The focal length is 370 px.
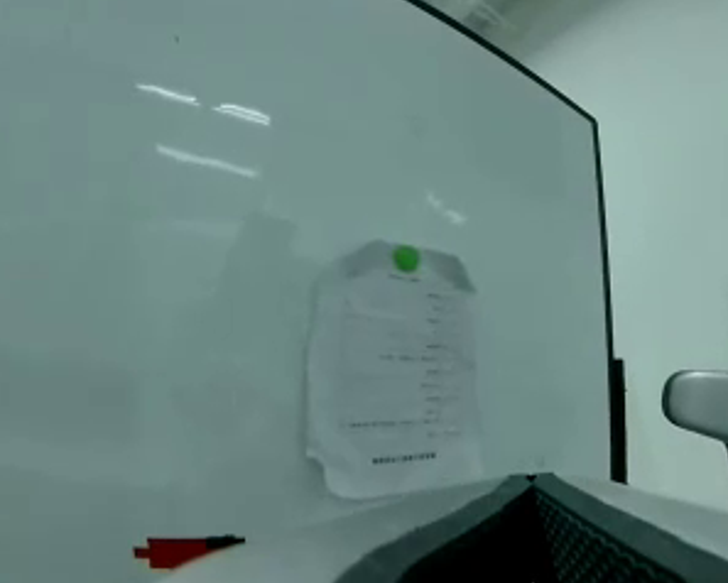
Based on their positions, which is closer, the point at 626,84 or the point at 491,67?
the point at 491,67

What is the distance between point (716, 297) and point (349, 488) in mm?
1070

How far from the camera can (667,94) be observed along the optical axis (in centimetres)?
94.1

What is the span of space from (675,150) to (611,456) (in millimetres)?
1065

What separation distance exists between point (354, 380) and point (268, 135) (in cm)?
30.1

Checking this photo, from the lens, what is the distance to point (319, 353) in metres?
0.424

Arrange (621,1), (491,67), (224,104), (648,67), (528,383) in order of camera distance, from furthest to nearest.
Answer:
(621,1)
(648,67)
(491,67)
(528,383)
(224,104)

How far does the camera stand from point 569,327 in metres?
0.568

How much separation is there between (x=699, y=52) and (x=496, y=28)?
64.51 inches

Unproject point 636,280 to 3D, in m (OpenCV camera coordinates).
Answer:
(0.868, -0.040, 0.977)

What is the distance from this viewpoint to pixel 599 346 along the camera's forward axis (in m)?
0.592

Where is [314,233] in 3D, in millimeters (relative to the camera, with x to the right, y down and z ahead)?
(-57, -66, 448)

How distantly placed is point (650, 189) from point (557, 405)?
3.143 ft

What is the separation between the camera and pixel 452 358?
477mm

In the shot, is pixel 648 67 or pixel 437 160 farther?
pixel 648 67

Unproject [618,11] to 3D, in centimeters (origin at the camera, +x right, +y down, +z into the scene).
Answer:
(105.7, -138.4, 121.0)

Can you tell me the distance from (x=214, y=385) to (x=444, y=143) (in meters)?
0.441

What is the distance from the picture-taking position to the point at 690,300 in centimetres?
79.6

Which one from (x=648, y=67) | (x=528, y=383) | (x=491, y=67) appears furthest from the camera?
(x=648, y=67)

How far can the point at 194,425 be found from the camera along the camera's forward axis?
0.372 m

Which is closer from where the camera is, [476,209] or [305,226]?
[305,226]

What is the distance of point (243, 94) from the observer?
1.459 ft

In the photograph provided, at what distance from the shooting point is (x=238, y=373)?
0.395 meters
